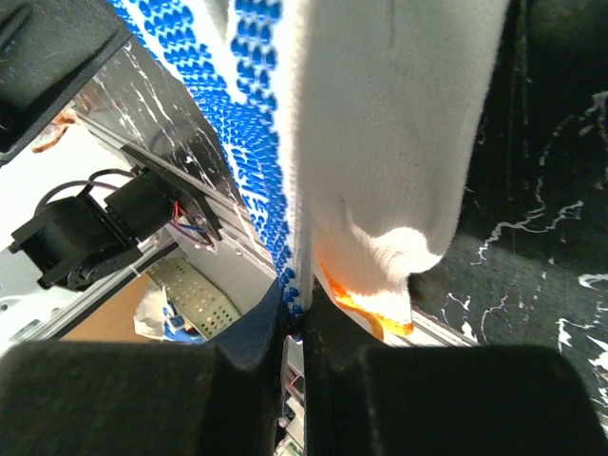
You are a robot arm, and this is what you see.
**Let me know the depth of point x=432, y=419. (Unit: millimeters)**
29 mm or so.

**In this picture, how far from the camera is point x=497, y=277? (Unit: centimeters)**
I'd estimate 13.0 cm.

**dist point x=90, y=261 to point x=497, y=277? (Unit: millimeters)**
They're about 362 mm apart.

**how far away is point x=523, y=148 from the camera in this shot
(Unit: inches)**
About 3.6 in from the camera.

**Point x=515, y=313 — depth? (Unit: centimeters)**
13.6 cm, roughly.

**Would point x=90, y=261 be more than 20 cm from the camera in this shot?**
yes

